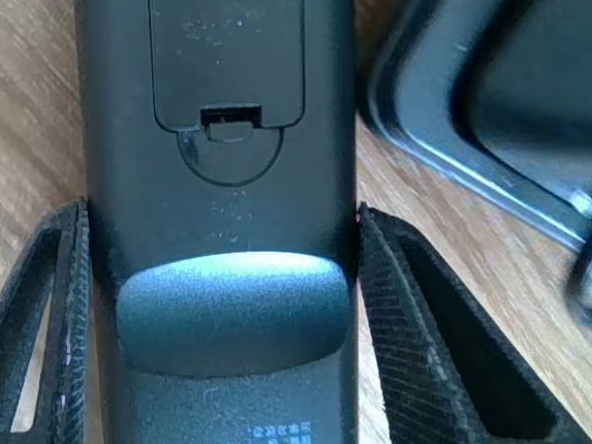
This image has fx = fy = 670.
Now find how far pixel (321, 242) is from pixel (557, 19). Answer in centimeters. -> 5.3 centimeters
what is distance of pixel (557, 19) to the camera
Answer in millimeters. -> 121 millimeters
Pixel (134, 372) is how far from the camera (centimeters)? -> 11.3 centimeters
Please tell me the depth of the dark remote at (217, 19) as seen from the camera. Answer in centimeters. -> 11.1 centimeters
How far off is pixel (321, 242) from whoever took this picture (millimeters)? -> 121 millimeters
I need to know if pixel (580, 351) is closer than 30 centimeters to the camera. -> Yes
